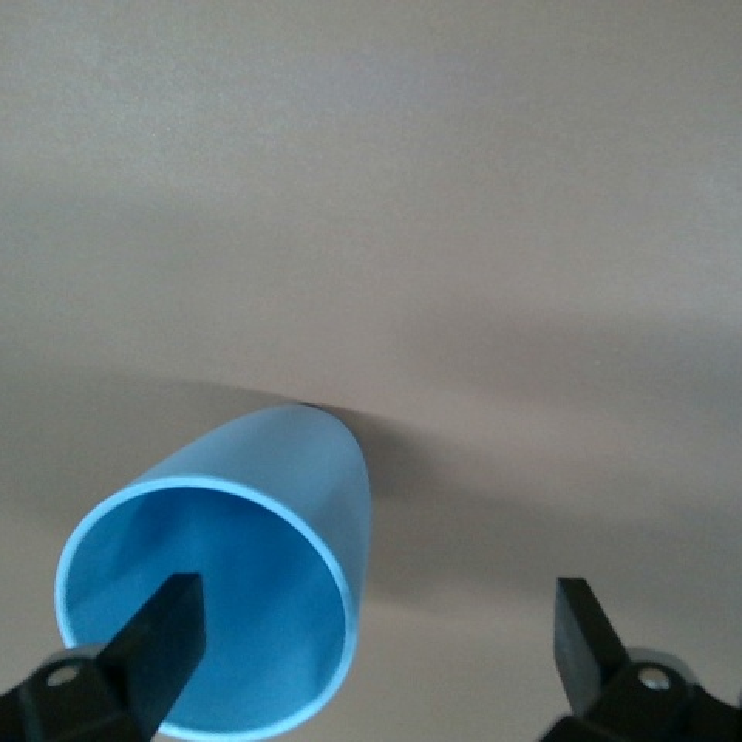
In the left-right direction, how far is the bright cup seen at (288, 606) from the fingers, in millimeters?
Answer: Left: 37 mm.
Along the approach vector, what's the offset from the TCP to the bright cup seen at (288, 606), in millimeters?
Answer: Roughly 46 mm.
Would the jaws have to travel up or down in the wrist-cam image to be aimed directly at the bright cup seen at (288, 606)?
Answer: Down.
